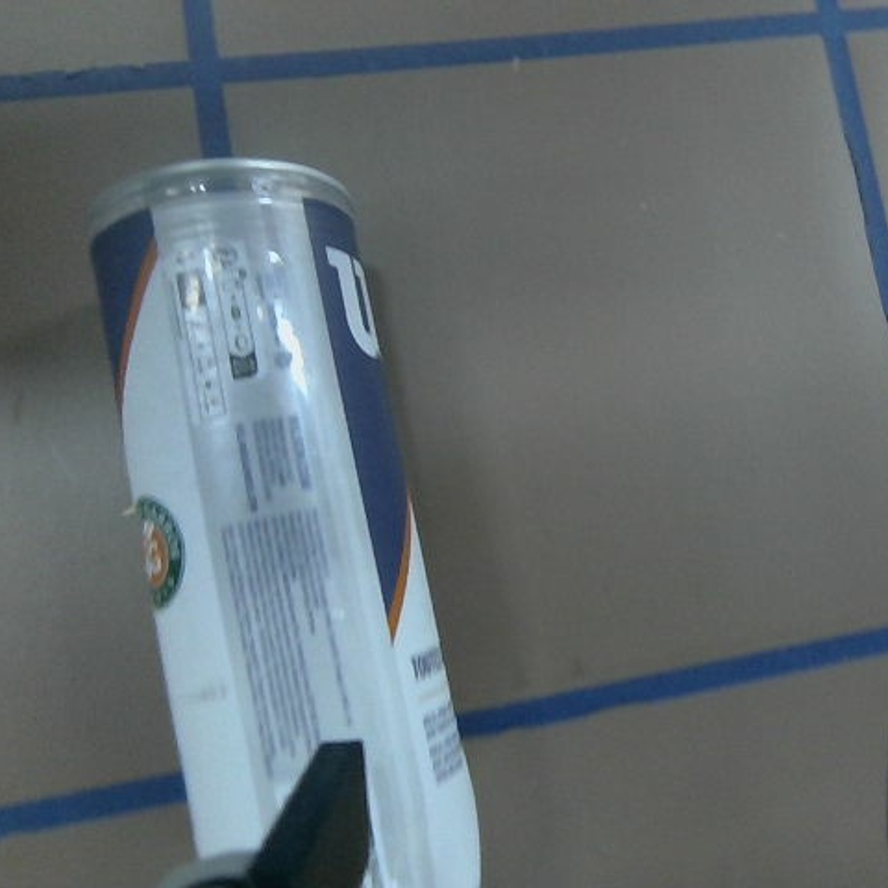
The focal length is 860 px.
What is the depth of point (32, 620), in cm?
26.9
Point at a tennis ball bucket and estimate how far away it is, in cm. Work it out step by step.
Location: (280, 591)
Edges: (145, 553), (412, 512)
Span in the image = √((412 − 145)² + (553 − 512)²) = 270 px
Physical span ≈ 6.9 cm
Depth = focal length × physical span / span in the image = 860 × 6.9 / 270 = 22.0 cm
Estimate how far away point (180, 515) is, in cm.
21.6
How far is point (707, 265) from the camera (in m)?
0.319
